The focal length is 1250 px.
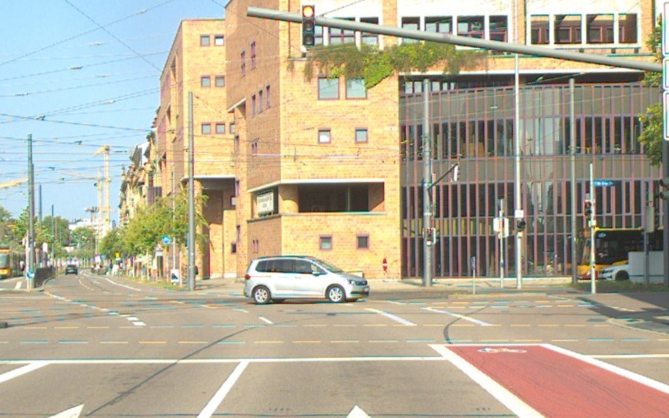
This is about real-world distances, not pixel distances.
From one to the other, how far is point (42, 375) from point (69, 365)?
1.44 meters

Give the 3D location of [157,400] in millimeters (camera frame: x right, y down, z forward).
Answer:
(-1894, 1961, 13368)

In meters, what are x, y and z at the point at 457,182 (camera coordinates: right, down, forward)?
(7.87, -1.62, 79.86)

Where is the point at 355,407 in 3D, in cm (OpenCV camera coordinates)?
(21, 191, 1249)

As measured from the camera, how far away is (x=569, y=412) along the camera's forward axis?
12.1 metres

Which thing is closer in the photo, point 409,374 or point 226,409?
point 226,409

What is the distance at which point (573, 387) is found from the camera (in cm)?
1425

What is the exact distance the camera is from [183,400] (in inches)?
527

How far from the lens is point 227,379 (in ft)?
51.0

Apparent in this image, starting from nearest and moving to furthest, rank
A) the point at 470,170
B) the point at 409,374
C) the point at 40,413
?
the point at 40,413 → the point at 409,374 → the point at 470,170

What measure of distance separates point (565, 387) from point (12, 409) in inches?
246

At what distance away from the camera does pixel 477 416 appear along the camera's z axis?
39.0ft

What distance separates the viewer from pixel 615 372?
16.3 metres

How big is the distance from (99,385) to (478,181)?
65576 millimetres

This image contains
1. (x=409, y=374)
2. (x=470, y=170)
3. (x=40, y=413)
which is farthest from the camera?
(x=470, y=170)

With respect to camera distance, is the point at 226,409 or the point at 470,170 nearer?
the point at 226,409

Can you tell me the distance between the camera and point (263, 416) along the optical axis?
11.9 metres

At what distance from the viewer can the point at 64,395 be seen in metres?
13.8

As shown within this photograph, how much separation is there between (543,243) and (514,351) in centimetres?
5870

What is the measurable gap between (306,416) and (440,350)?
8533 mm

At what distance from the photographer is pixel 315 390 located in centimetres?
1419

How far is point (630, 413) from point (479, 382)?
10.7 ft
